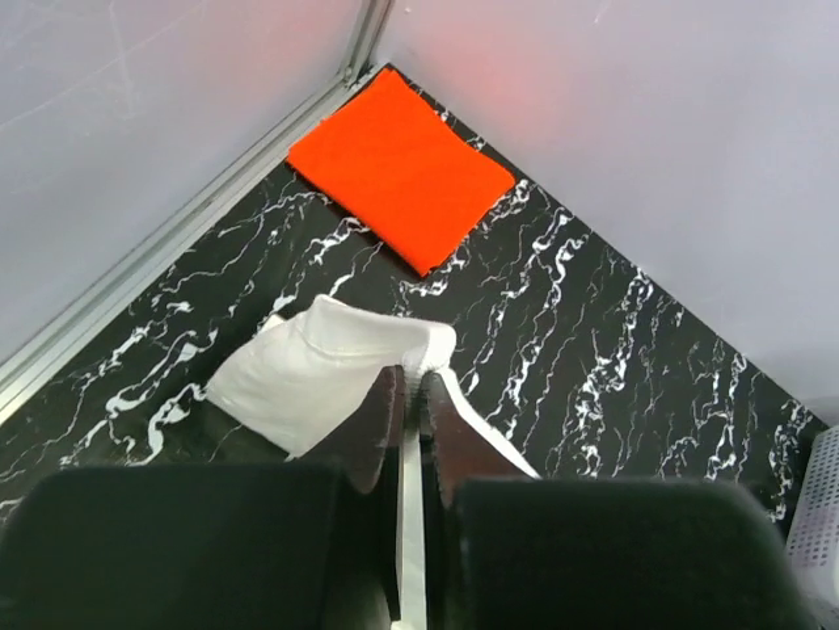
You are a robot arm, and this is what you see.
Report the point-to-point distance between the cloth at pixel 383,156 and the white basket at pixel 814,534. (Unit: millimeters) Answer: 760
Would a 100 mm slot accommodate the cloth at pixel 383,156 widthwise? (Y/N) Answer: N.
